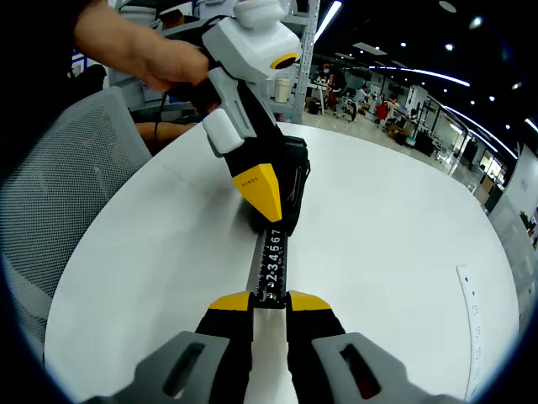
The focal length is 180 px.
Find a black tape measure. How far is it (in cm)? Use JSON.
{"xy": [270, 292], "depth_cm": 11.7}
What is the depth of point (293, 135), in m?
0.411
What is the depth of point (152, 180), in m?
0.235
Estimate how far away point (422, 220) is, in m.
0.238
